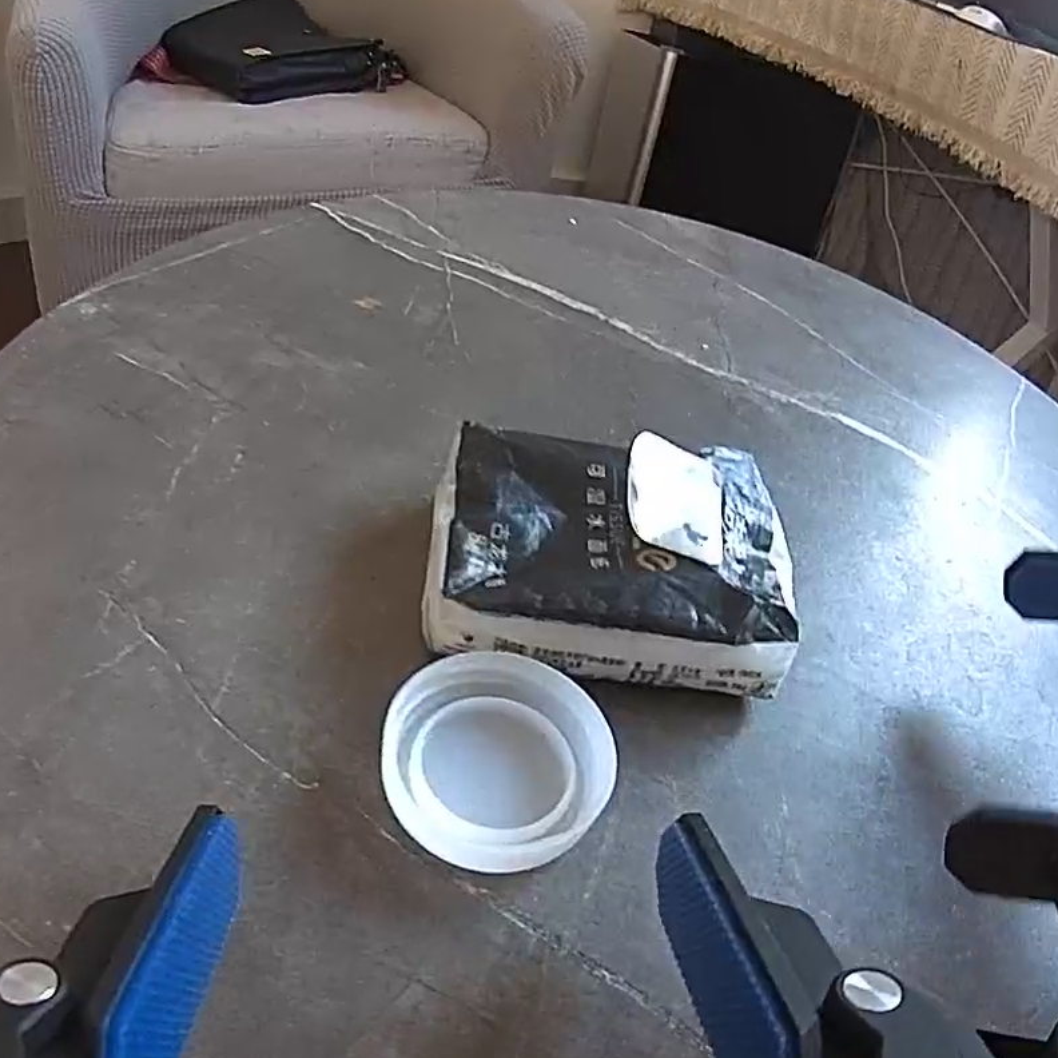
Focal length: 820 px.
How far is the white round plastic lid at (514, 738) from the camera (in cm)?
14.6
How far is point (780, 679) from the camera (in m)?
0.158
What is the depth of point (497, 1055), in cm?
11.4
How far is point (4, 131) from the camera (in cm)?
117.5
